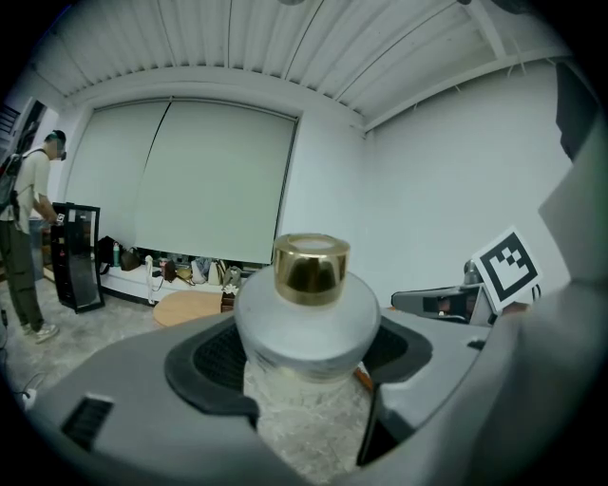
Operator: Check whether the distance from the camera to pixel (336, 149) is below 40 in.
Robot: no
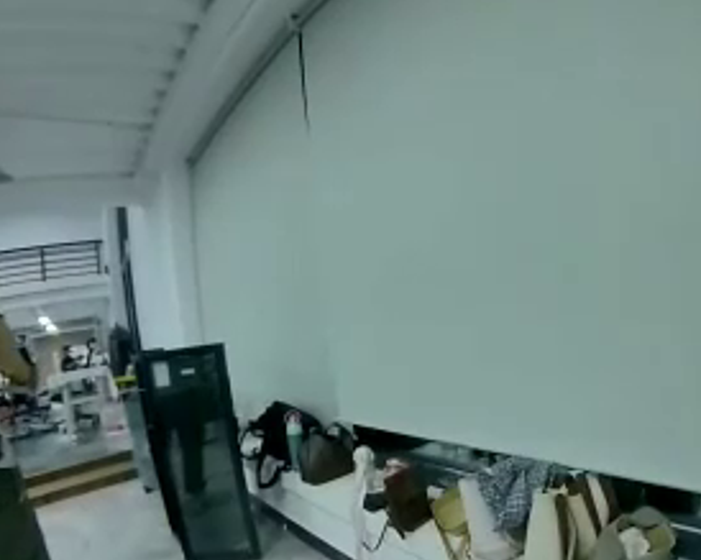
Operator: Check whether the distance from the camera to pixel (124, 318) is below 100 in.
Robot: no
